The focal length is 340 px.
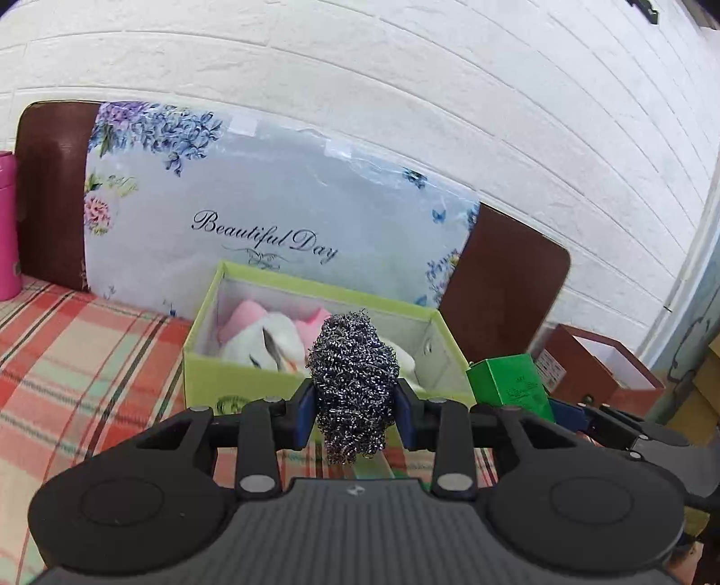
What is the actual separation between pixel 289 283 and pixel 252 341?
97 mm

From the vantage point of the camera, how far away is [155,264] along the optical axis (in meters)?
0.361

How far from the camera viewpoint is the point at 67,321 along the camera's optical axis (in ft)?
0.968

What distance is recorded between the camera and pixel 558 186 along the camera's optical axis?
41.3 centimetres

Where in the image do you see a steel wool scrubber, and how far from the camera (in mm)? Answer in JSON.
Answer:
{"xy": [353, 382], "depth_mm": 133}

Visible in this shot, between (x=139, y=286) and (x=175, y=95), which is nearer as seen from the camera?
(x=175, y=95)

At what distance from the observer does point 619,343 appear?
612mm

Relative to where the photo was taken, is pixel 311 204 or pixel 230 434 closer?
pixel 230 434

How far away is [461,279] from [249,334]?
11.18 inches

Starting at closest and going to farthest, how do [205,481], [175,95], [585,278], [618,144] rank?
[205,481], [175,95], [618,144], [585,278]

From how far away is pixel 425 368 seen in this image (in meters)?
0.430

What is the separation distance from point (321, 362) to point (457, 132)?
355mm

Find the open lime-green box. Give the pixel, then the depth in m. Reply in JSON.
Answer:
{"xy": [204, 360], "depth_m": 0.233}

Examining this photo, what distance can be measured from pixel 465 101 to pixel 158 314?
0.475m

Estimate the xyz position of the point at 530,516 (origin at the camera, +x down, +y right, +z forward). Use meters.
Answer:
(0.038, 0.032, 0.045)

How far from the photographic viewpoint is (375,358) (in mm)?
141

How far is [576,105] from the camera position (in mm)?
349

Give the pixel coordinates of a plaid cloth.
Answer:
[67, 360]

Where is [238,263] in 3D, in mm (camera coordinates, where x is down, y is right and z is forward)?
(-49, -139, 380)

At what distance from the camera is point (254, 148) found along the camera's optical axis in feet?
1.045
